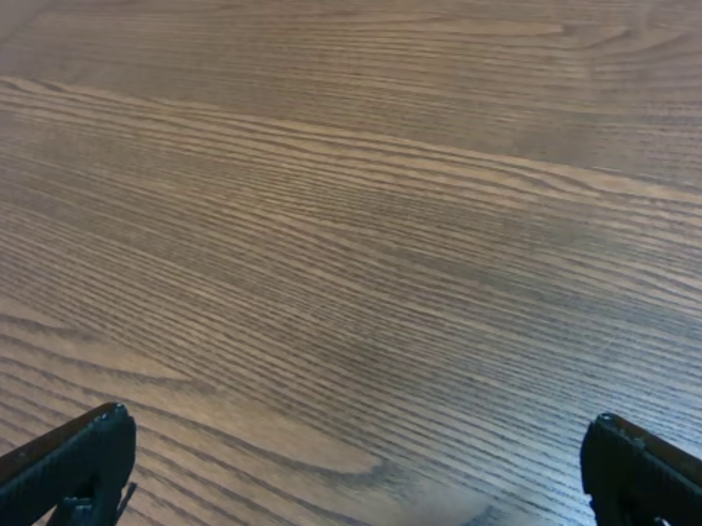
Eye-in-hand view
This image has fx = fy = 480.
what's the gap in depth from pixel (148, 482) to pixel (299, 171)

Approx. 8.1 cm.

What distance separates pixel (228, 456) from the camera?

Approx. 18.4 cm.

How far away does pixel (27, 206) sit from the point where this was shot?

Approx. 29.6 cm.

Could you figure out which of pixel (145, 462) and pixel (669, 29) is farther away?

Pixel (669, 29).

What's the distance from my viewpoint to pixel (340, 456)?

Approx. 17.6 cm.

